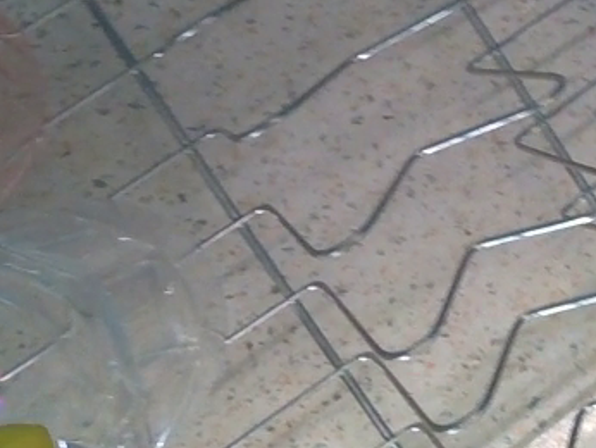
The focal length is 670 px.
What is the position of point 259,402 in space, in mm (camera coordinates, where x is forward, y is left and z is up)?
(253, 14, -66)

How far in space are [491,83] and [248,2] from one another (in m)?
0.099

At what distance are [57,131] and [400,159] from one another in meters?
0.126

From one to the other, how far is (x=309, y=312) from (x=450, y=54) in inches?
4.50

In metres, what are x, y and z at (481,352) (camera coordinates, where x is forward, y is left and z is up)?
(0.256, -0.072, -0.050)

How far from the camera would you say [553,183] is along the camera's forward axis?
25.8 centimetres

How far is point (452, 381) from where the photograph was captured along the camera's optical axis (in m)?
0.255

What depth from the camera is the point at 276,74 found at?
10.08 inches

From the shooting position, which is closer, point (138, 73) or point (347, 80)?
point (138, 73)

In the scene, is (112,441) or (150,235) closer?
(112,441)

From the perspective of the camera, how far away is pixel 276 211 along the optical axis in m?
0.254

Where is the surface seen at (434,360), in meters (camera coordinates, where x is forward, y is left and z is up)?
(0.255, -0.053, -0.053)

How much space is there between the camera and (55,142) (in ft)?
0.829

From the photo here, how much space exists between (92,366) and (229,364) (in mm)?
115

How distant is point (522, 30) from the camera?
259 mm

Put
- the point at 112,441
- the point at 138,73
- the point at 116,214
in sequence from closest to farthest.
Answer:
the point at 112,441, the point at 138,73, the point at 116,214

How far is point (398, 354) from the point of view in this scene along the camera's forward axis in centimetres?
25.4

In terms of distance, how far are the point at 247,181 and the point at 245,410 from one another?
0.279 ft

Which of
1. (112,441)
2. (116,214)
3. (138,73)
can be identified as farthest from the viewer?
(116,214)

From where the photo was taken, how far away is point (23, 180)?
25.1 cm

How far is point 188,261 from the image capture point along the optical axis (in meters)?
0.254

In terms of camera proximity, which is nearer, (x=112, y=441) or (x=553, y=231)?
(x=112, y=441)

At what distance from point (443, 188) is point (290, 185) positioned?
2.33 inches
